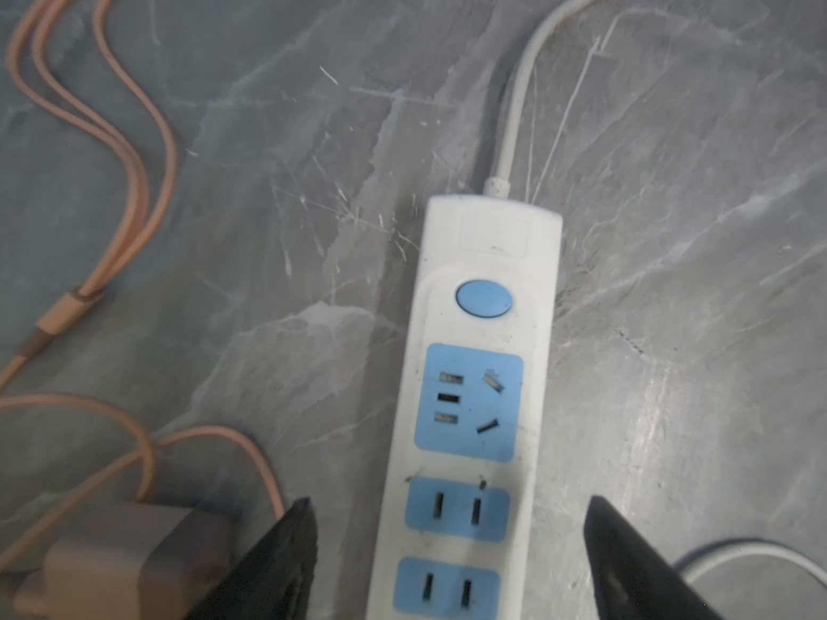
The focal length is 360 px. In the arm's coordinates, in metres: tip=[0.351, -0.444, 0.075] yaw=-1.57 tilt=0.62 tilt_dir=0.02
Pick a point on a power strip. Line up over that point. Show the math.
Power strip: pixel (473, 438)
Going straight down, the gripper lands at: (455, 485)
Offset right in the picture ≈ 0.006 m
Offset up in the picture ≈ 0.015 m
Picture right, in the arm's axes = (cos(yaw), sin(yaw)) = (cos(-1.57), sin(-1.57)) = (0.001, -1.000)
Picture up, in the arm's axes = (-sin(yaw), cos(yaw)) = (1.000, 0.001)
Move = offset right × picture right + offset up × picture up = 0.006 × (0.001, -1.000) + 0.015 × (1.000, 0.001) = (0.015, -0.006) m
Goal = tip + move = (0.351, -0.444) + (0.015, -0.006) = (0.366, -0.450) m
Length of the move = √(0.015² + (-0.006)²) = 0.016 m
Lined up before moving (within 0.02 m)? 0.016 < 0.02, so yes
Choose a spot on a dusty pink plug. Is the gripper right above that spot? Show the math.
Dusty pink plug: pixel (118, 559)
Going straight down, the gripper lands at: (455, 485)
Offset right in the picture ≈ -0.107 m
Offset up in the picture ≈ -0.019 m
Picture right, in the arm's axes = (cos(yaw), sin(yaw)) = (cos(-1.57), sin(-1.57)) = (0.001, -1.000)
Picture up, in the arm's axes = (-sin(yaw), cos(yaw)) = (1.000, 0.001)
Move = offset right × picture right + offset up × picture up = -0.107 × (0.001, -1.000) + (-0.019) × (1.000, 0.001) = (-0.019, 0.107) m
Goal = tip + move = (0.351, -0.444) + (-0.019, 0.107) = (0.332, -0.337) m
Length of the move = √((-0.019)² + 0.107²) = 0.109 m
Lined up (within 0.02 m)? 0.109 ≥ 0.02, so no
